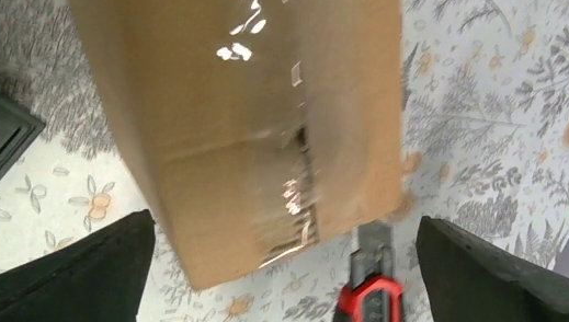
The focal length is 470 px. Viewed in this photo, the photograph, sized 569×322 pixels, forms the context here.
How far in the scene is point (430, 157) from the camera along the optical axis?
387 millimetres

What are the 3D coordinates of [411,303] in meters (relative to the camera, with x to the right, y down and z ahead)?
(0.126, 0.142, 0.461)

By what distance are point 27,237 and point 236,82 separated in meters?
0.180

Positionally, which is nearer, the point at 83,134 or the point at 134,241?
the point at 134,241

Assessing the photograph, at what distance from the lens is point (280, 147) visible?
14.8 cm

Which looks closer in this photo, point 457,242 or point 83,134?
point 457,242

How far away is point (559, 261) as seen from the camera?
602 millimetres

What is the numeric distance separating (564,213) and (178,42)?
569 millimetres

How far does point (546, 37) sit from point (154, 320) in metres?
0.389

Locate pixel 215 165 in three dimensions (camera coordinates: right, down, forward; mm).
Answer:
(-20, 2, 140)

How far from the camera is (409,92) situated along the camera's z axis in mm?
347

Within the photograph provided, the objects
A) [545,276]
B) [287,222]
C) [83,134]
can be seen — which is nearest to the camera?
[545,276]

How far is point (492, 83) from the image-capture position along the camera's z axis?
0.390 metres

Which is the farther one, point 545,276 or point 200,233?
point 200,233

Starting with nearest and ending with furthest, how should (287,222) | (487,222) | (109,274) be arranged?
(109,274) → (287,222) → (487,222)

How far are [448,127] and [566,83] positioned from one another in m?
0.155

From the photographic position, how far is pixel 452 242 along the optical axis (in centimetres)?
12.1

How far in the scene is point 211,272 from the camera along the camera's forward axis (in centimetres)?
15.8

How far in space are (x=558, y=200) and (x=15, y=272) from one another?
570 millimetres

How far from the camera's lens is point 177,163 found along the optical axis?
13.4 cm

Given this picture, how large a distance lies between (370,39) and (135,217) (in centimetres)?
9.0

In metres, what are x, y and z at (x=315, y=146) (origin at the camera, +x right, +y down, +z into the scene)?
(0.010, -0.005, 0.155)

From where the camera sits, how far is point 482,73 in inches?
14.96
